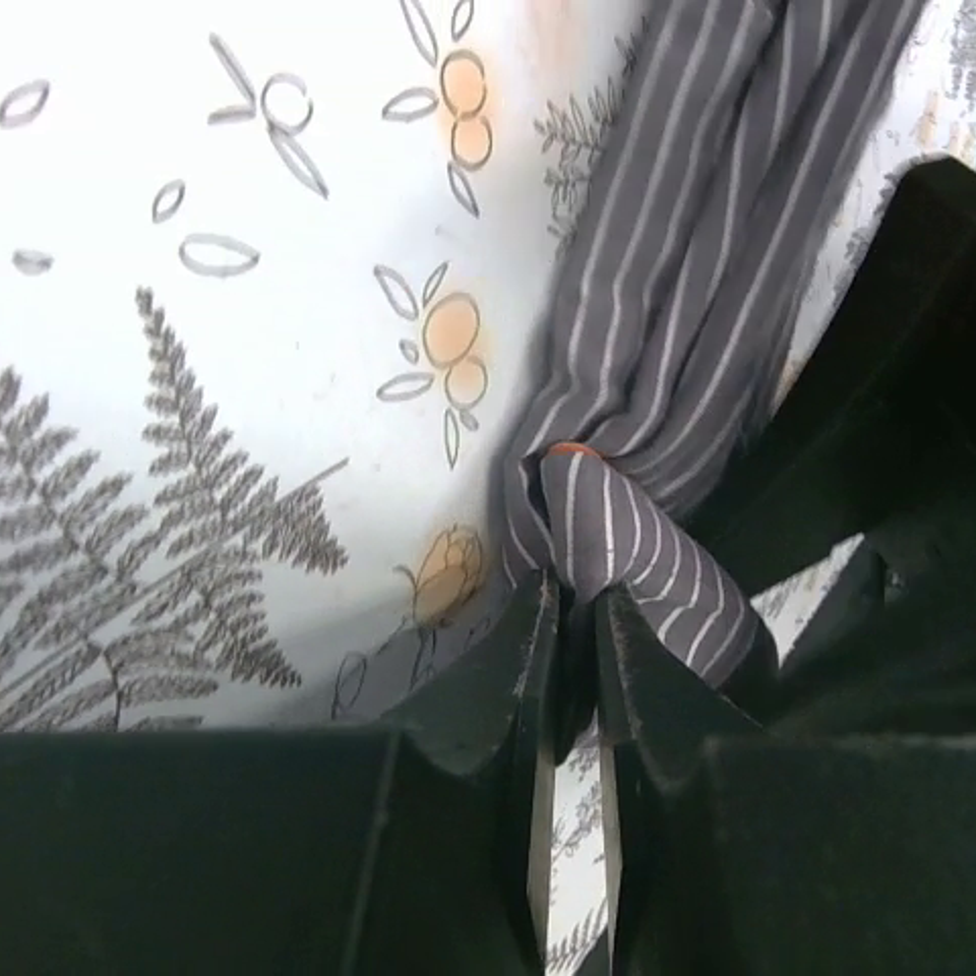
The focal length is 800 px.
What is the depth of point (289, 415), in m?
0.109
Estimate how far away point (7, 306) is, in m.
0.079
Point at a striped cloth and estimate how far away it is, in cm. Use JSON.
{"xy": [755, 96], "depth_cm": 15.1}
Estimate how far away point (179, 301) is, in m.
0.093
